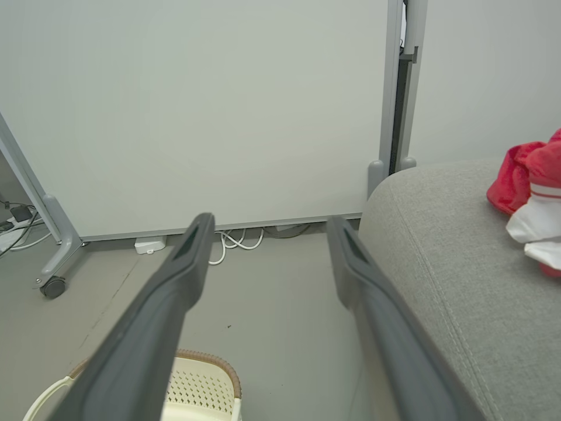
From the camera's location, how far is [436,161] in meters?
0.743

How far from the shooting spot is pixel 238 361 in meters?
0.582

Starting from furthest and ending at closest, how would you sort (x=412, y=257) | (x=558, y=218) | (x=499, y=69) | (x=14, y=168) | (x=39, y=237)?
(x=39, y=237) > (x=14, y=168) > (x=499, y=69) > (x=412, y=257) > (x=558, y=218)

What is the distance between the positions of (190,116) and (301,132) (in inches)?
10.74

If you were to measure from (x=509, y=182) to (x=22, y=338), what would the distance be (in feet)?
3.395

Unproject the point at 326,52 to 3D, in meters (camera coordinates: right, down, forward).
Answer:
(0.098, -0.338, 0.607)

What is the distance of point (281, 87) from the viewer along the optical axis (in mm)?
645

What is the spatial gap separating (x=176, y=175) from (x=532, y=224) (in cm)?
73.5

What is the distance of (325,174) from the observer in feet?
2.513

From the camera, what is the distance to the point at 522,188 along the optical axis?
0.291 metres

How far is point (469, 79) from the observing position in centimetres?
62.8

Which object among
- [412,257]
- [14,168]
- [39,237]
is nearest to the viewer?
[412,257]

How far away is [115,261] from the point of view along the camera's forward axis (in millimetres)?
892

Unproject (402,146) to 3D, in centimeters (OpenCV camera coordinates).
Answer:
(30.8, -16.1, 72.3)

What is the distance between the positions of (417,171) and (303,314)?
0.400m

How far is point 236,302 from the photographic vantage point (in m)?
0.710

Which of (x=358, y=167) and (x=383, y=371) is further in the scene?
(x=358, y=167)

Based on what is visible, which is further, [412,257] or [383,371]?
[412,257]

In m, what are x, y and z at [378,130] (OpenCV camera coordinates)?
(0.240, -0.195, 0.701)

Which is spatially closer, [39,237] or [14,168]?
[14,168]

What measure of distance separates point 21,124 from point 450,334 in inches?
38.86

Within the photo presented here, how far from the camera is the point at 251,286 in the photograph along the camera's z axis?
74.8 centimetres

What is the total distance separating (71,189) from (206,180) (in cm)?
40.4
